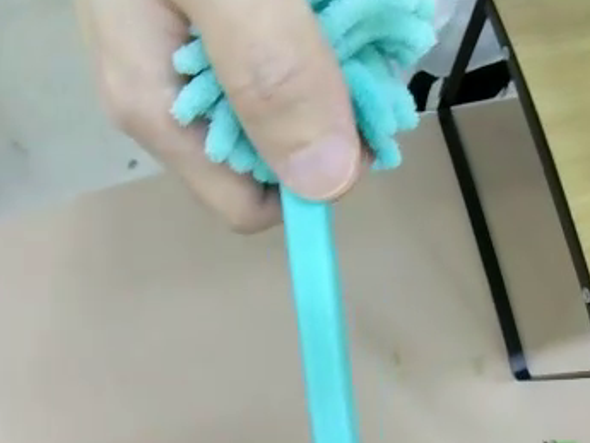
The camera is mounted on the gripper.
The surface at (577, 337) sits 40.6 cm from the camera.
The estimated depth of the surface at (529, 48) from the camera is 29.0 cm.
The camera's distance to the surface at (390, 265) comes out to 43.0 cm.
